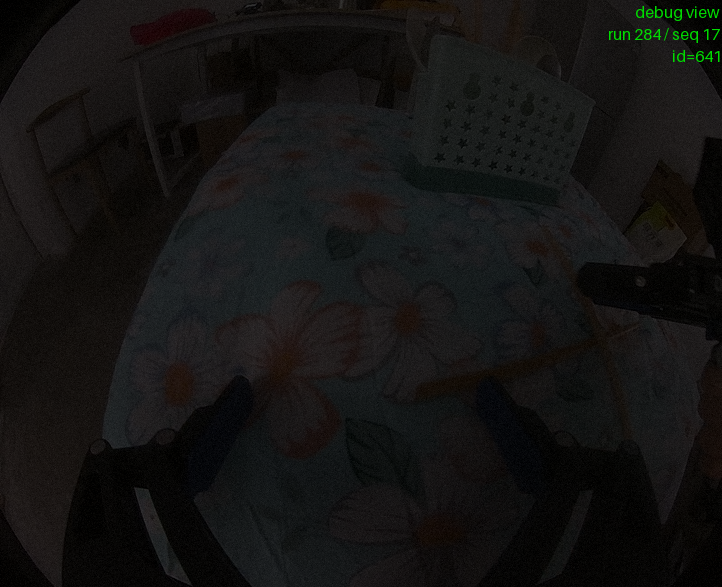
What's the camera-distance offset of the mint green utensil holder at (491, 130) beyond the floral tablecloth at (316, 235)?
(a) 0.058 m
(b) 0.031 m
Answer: (b)
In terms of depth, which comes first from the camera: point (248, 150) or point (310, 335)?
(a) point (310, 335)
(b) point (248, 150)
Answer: (a)
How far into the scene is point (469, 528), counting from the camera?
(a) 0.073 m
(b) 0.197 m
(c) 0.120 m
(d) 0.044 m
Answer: (a)
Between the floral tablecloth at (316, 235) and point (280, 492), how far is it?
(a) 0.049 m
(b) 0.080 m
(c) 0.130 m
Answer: (c)
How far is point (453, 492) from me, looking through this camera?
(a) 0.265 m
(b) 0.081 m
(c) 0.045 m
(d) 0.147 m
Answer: (b)
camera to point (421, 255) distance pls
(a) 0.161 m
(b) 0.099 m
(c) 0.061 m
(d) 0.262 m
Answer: (a)
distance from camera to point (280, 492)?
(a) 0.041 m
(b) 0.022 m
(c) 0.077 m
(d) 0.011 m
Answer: (c)
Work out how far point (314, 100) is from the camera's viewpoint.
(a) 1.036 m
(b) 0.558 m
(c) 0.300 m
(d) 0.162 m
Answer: (a)
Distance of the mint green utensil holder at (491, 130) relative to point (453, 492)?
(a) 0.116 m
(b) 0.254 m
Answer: (b)
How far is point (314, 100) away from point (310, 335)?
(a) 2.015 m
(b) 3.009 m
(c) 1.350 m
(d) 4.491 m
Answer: (c)
